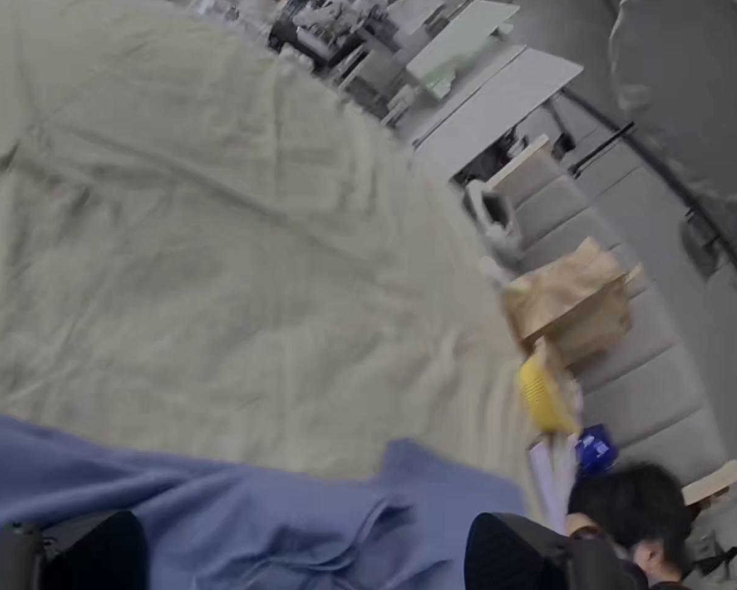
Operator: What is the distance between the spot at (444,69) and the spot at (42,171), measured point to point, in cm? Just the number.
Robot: 412.1
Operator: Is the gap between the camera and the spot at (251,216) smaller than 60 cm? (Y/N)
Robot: Y
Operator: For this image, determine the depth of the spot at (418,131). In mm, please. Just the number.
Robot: 3653
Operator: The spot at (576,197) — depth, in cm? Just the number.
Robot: 97.1
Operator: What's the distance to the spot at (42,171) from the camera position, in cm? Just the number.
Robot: 13.8
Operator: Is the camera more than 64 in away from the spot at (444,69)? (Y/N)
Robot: Y
